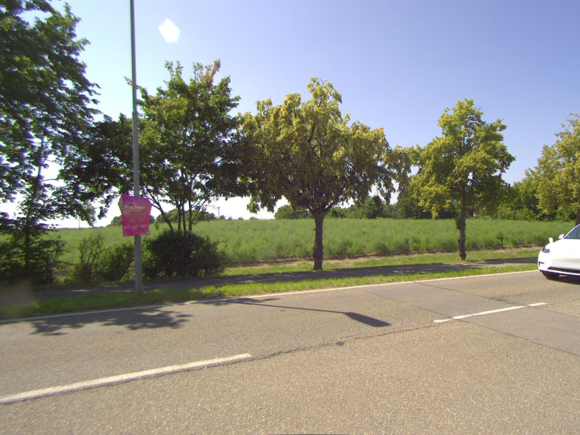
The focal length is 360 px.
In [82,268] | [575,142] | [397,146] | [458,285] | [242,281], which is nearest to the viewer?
[458,285]

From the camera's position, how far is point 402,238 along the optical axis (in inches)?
1112

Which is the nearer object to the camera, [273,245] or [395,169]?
[395,169]

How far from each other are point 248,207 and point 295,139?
622 cm

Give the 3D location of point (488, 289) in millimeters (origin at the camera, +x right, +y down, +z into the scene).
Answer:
(4411, 1534, 7637)

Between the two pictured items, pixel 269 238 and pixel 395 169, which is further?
pixel 269 238

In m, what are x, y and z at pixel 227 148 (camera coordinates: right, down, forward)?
(-2.01, -2.18, 11.86)

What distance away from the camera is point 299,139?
487 inches

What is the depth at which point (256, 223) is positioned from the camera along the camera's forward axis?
4498cm

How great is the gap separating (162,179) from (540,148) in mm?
25003

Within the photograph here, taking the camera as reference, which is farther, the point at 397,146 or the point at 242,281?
the point at 397,146

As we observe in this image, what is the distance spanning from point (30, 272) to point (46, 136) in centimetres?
463

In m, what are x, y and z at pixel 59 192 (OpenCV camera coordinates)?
(-8.26, -0.87, 13.48)

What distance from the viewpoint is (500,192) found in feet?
54.6

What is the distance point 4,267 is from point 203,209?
255 inches

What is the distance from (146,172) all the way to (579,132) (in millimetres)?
24149

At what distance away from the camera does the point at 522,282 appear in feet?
28.1

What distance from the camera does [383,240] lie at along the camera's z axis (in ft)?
84.3

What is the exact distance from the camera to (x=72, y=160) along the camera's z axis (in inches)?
496

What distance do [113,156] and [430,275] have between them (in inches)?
456

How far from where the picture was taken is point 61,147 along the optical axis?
13.8m

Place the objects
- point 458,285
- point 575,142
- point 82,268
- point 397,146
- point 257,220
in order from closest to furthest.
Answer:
point 458,285, point 82,268, point 397,146, point 575,142, point 257,220

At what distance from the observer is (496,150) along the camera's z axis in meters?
17.2
